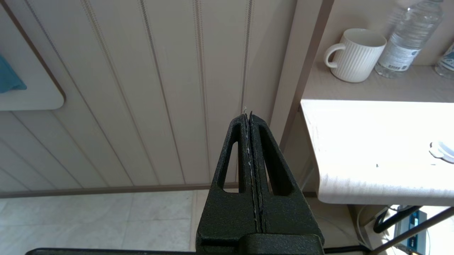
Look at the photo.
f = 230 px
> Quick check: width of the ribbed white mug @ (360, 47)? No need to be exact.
10 cm
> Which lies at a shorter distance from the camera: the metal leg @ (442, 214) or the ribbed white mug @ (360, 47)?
the ribbed white mug
